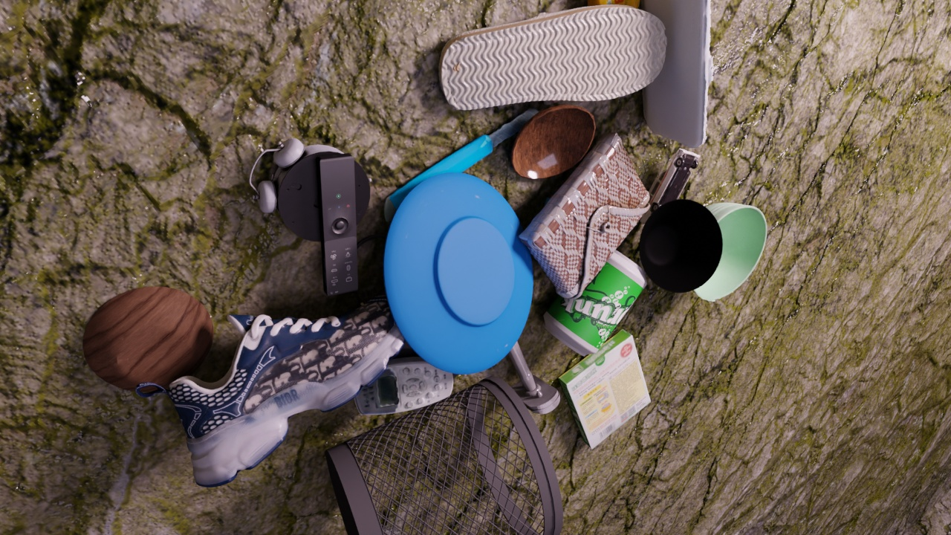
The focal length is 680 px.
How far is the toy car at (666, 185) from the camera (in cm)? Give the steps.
Opposite edges: (691, 151), (644, 224)
Real size parallel to the image plane ≈ 11.9 cm
Size in the image = √((691 − 644)² + (224 − 151)²) = 87 px
Depth = focal length × real size / size in the image = 680 × 11.9 / 87 = 93.0 cm
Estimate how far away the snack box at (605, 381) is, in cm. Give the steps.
Opposite edges: (623, 330), (591, 448)
Real size parallel to the image plane ≈ 19.4 cm
Size in the image = √((623 − 591)² + (448 − 330)²) = 122 px
Depth = focal length × real size / size in the image = 680 × 19.4 / 122 = 108.1 cm
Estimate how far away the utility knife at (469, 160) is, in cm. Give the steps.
Opposite edges: (384, 211), (536, 109)
Real size parallel to the image plane ≈ 20.6 cm
Size in the image = √((536 − 384)² + (211 − 109)²) = 183 px
Depth = focal length × real size / size in the image = 680 × 20.6 / 183 = 76.5 cm
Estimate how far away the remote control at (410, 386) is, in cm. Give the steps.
Opposite edges: (354, 397), (453, 387)
Real size parallel to the image plane ≈ 11.3 cm
Size in the image = √((453 − 354)² + (397 − 387)²) = 100 px
Depth = focal length × real size / size in the image = 680 × 11.3 / 100 = 76.8 cm
